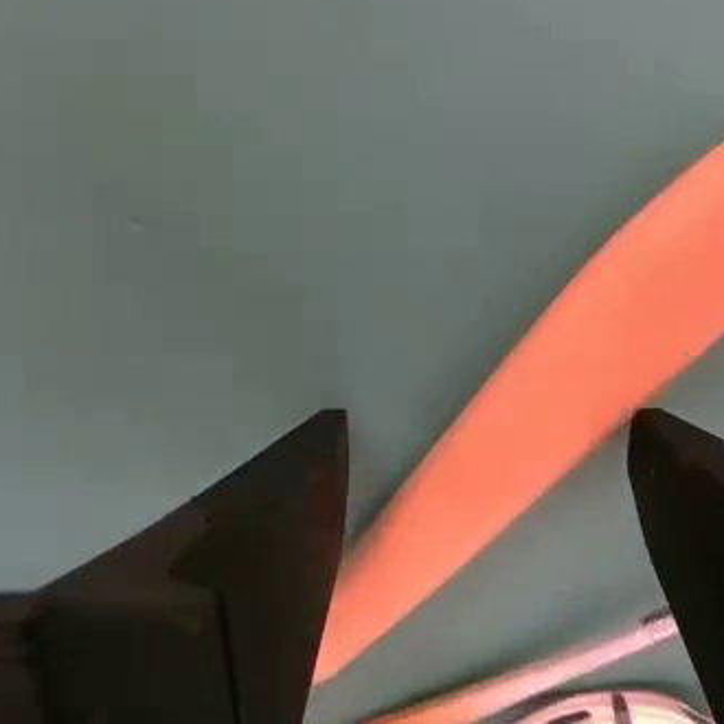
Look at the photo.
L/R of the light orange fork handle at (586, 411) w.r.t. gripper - right
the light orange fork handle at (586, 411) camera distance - 11 cm
